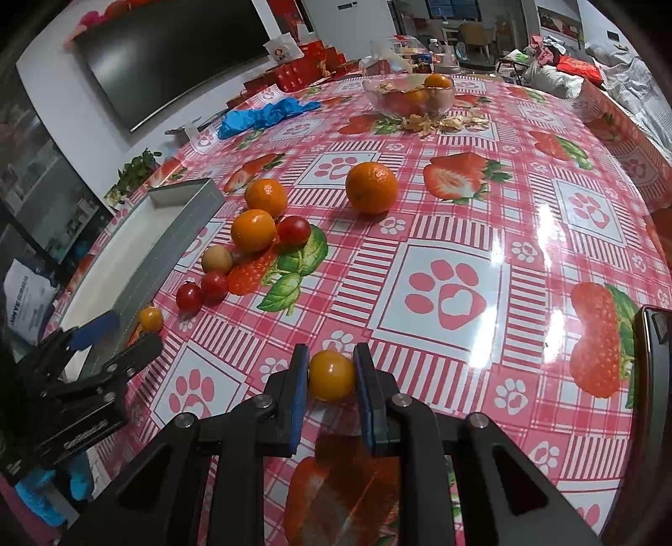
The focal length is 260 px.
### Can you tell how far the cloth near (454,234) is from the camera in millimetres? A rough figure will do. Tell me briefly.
The cloth near (454,234) is at a depth of 156 mm.

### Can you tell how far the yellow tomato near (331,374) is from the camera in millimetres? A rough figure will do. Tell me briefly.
The yellow tomato near (331,374) is at a depth of 101 mm.

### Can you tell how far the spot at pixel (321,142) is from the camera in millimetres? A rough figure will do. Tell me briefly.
The spot at pixel (321,142) is at a depth of 293 mm.

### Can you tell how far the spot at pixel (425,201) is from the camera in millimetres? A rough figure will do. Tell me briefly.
The spot at pixel (425,201) is at a depth of 182 mm.

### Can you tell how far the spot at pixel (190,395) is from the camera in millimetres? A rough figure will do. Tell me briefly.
The spot at pixel (190,395) is at a depth of 147 mm.

